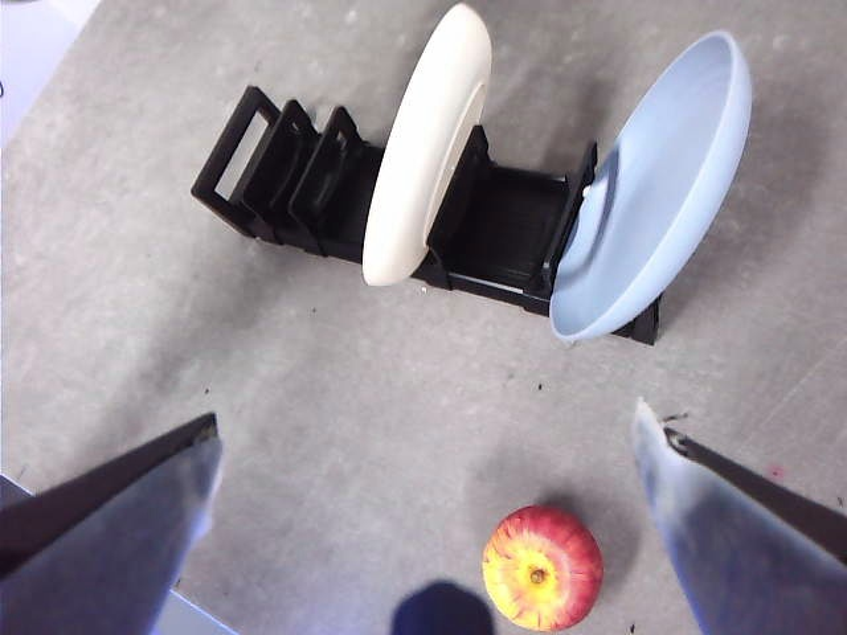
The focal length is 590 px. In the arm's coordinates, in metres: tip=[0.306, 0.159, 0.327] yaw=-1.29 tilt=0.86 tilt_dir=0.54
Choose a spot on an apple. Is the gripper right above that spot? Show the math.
Apple: pixel (541, 566)
Where the gripper would land: (553, 540)
Error right in the image ≈ -0.008 m
Error up in the image ≈ -0.014 m
Image right, in the arm's axes = (cos(yaw), sin(yaw)) = (cos(-1.29), sin(-1.29)) = (0.277, -0.961)
Image up, in the arm's axes = (-sin(yaw), cos(yaw)) = (0.961, 0.277)
Move = error right × image right + error up × image up = -0.008 × (0.277, -0.961) + (-0.014) × (0.961, 0.277) = (-0.016, 0.004) m
Target = tip + move = (0.306, 0.159) + (-0.016, 0.004) = (0.290, 0.163) m
Distance to move = √((-0.016)² + 0.004²) = 0.016 m
Lined up (within 0.02 m)? 0.016 < 0.02, so yes
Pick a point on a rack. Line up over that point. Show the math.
Rack: pixel (496, 232)
Where the gripper would land: (553, 540)
Error right in the image ≈ -0.030 m
Error up in the image ≈ 0.245 m
Image right, in the arm's axes = (cos(yaw), sin(yaw)) = (cos(-1.29), sin(-1.29)) = (0.277, -0.961)
Image up, in the arm's axes = (-sin(yaw), cos(yaw)) = (0.961, 0.277)
Move = error right × image right + error up × image up = -0.030 × (0.277, -0.961) + 0.245 × (0.961, 0.277) = (0.227, 0.097) m
Target = tip + move = (0.306, 0.159) + (0.227, 0.097) = (0.533, 0.256) m
Distance to move = √(0.227² + 0.097²) = 0.247 m
Lined up to begin with (within 0.02 m)? 0.247 ≥ 0.02, so no
